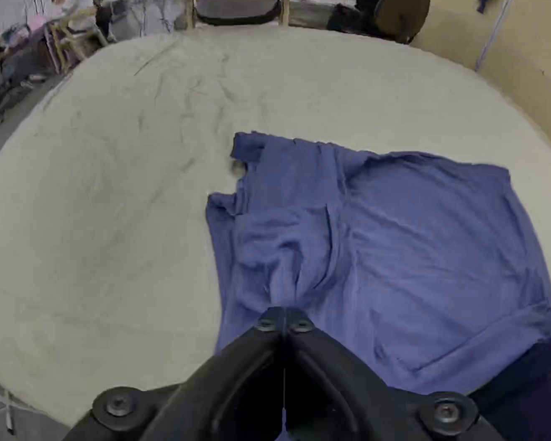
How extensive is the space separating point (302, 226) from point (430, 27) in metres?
2.55

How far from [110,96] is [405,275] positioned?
2.186ft

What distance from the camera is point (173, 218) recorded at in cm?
26.8

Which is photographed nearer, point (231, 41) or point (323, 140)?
point (323, 140)

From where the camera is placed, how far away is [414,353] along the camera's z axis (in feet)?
0.62

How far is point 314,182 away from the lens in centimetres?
26.3

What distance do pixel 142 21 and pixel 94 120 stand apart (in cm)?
155.9

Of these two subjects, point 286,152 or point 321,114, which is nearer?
point 286,152

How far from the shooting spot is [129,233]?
0.25 meters

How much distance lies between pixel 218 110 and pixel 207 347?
365 millimetres

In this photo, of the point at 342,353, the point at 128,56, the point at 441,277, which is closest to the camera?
the point at 342,353

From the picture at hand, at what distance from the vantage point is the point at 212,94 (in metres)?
0.41

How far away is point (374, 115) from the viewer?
40.1 centimetres

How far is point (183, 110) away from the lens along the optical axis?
38.2cm

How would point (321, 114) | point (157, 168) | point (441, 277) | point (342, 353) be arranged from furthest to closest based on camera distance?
1. point (321, 114)
2. point (157, 168)
3. point (441, 277)
4. point (342, 353)

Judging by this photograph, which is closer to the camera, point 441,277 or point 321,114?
point 441,277

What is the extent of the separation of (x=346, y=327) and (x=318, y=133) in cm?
28.6

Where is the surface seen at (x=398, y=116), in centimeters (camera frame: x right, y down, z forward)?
(24.8, -20.9, 41.0)

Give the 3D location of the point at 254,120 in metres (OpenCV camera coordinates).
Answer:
(-0.035, -0.165, 0.369)

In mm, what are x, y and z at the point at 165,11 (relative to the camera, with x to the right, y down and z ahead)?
(-815, -1450, 1126)

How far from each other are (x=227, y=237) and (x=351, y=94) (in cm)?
40.2

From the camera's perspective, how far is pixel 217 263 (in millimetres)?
241

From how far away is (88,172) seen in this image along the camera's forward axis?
0.30 meters
